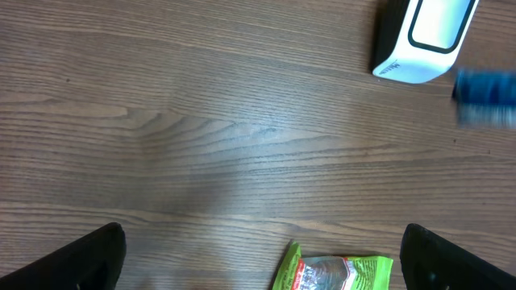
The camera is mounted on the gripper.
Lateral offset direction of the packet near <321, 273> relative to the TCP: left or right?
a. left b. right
b
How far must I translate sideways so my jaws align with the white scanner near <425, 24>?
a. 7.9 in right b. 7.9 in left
a
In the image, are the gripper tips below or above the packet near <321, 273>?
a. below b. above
b
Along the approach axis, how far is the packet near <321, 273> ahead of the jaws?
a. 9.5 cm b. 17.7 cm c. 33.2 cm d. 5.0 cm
b
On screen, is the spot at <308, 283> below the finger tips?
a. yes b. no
a
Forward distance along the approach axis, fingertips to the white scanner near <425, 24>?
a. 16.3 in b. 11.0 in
b
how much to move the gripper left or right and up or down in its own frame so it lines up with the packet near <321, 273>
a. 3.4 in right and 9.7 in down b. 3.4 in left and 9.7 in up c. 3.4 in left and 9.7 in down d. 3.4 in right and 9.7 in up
a
